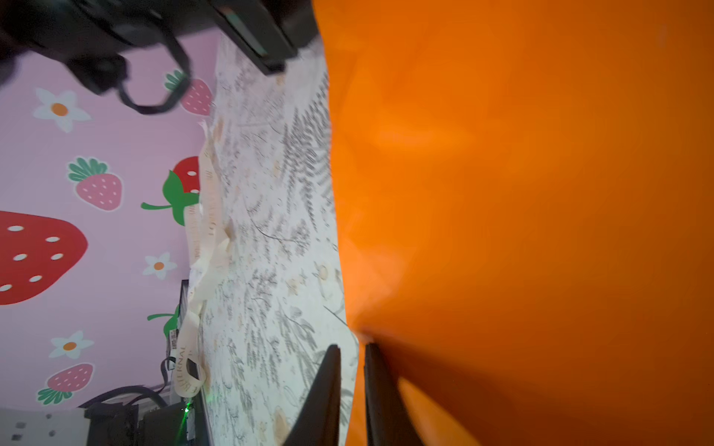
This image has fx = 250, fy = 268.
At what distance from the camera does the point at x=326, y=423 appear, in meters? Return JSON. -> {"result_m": 0.060}
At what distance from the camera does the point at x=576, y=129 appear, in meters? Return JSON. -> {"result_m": 0.052}
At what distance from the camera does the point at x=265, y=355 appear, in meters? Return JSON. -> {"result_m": 0.213}
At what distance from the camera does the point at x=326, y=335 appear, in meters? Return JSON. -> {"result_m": 0.148}
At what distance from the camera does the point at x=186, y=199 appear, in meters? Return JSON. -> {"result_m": 0.564}
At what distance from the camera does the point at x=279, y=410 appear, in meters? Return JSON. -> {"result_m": 0.188}
